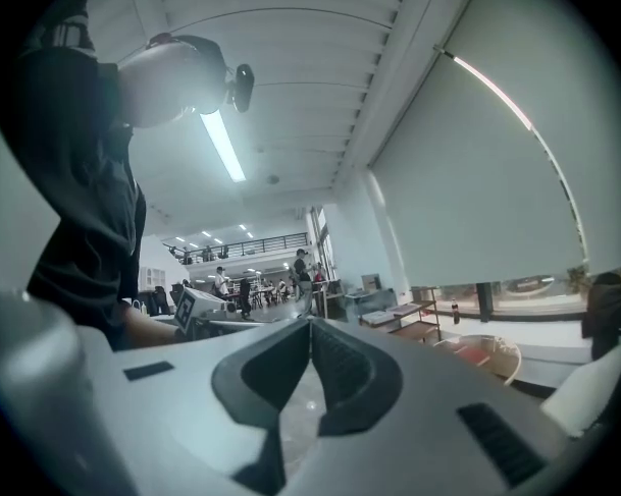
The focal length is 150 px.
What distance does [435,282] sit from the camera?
4.309 ft

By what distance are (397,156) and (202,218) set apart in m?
3.450

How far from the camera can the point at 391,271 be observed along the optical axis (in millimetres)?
1767

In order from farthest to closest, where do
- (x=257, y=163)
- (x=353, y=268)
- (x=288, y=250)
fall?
(x=288, y=250)
(x=353, y=268)
(x=257, y=163)

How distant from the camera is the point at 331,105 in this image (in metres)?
1.363

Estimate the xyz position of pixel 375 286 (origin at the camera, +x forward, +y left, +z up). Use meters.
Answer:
(1.969, -0.878, -0.526)

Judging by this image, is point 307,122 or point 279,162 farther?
point 279,162

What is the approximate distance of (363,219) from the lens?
87.75 inches

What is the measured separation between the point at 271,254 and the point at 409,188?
353.5cm

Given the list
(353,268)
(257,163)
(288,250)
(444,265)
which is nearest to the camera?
(444,265)

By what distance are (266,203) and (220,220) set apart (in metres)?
0.976

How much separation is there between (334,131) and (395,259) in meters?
1.848

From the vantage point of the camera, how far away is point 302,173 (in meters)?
2.521

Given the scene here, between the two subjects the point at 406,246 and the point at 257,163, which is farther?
the point at 257,163

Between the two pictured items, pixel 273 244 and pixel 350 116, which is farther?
pixel 273 244

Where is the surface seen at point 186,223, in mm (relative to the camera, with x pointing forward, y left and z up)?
(2666, 2562, 489)

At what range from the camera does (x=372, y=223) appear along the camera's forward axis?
2008 millimetres

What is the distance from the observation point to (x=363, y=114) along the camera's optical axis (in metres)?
1.437

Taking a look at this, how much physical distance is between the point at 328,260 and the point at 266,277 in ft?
5.720

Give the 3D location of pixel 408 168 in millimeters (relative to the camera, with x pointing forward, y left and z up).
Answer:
(1408, -1072, 865)

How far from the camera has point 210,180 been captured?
211.1 cm

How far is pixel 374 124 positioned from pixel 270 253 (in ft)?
11.996

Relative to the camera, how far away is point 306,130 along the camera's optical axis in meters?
1.677
